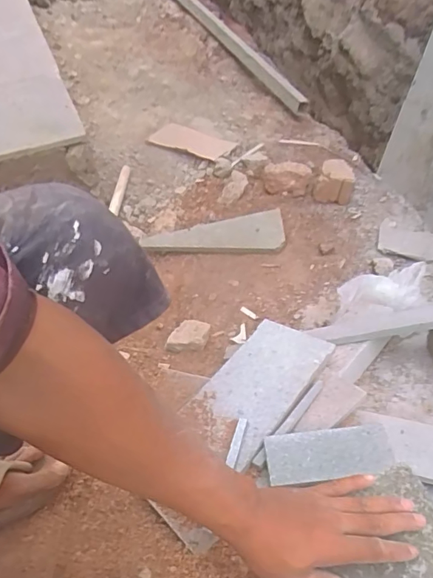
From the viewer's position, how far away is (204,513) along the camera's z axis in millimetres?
356

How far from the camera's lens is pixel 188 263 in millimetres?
928

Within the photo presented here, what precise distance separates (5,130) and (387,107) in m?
1.530

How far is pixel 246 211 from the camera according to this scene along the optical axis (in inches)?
41.75

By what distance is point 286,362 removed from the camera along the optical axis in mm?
643

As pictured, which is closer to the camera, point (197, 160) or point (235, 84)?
point (197, 160)

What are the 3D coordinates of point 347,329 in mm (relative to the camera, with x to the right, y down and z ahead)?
(203, 64, 695)

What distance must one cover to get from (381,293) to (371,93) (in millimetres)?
1568

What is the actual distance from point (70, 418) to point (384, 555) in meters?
0.298

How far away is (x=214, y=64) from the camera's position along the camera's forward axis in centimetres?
170.5

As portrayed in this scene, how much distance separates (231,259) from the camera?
0.951 m

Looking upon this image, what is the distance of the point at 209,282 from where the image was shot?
0.889 metres

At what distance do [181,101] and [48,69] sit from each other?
397 millimetres

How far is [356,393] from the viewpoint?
593 millimetres

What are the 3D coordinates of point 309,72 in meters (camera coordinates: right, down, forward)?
(0.482, -1.079, 2.489)

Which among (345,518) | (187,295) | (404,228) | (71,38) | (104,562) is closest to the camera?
(345,518)

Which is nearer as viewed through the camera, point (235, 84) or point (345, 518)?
point (345, 518)

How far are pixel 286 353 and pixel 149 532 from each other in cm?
30.1

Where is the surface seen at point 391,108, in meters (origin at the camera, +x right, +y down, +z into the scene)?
(0.712, -0.715, 1.933)

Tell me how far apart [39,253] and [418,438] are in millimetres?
476

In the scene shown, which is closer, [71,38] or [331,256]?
[331,256]

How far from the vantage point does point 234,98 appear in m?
1.520

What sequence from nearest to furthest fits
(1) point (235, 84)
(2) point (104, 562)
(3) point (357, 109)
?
(2) point (104, 562)
(1) point (235, 84)
(3) point (357, 109)
